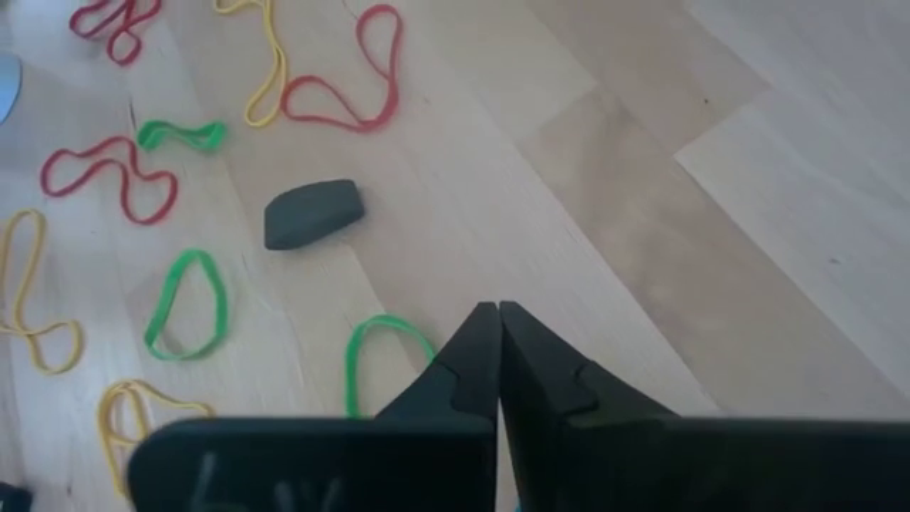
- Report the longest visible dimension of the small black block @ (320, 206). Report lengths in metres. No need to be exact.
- Best guess, 0.05 metres.
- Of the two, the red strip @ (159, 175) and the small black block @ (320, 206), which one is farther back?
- the red strip
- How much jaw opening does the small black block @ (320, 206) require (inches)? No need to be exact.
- 1 inch
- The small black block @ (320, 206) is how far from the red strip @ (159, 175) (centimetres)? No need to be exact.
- Just about 14 centimetres.
